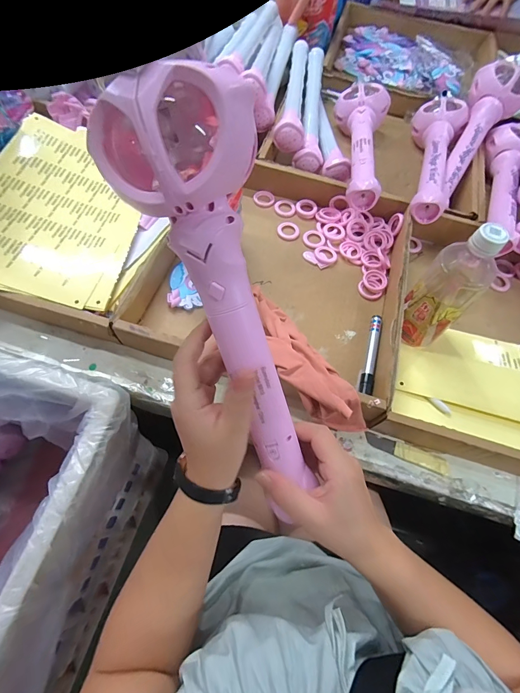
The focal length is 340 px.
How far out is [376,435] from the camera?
1.418 ft

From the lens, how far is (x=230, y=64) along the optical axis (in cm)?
57.0

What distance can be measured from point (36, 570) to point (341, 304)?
1.580 ft

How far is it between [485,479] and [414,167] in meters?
0.566

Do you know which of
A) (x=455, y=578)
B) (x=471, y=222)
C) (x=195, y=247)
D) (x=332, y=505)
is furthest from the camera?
(x=455, y=578)

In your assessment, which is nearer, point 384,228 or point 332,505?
point 332,505

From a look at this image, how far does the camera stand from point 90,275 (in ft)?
1.494

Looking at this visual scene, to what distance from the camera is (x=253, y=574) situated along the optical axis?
1.229 feet

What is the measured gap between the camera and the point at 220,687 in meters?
0.217

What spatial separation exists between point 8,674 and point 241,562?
241 mm

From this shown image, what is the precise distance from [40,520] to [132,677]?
0.556ft

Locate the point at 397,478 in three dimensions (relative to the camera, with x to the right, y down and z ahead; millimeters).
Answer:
(167, 161, 412)

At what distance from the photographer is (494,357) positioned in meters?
0.482

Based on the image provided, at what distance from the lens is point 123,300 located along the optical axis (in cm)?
42.8

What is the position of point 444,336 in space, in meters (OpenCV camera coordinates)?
(0.269, -0.014, 0.491)

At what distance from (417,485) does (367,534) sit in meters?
0.164

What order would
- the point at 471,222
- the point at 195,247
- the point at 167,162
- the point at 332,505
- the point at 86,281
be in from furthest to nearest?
the point at 471,222, the point at 86,281, the point at 332,505, the point at 195,247, the point at 167,162

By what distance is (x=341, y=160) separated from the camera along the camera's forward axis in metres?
0.583

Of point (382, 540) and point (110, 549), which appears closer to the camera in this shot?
point (382, 540)

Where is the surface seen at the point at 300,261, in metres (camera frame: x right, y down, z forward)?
(0.065, -0.137, 0.545)

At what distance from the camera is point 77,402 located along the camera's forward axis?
40.0 centimetres

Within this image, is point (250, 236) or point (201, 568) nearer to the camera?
point (201, 568)

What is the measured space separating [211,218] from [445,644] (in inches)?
13.68
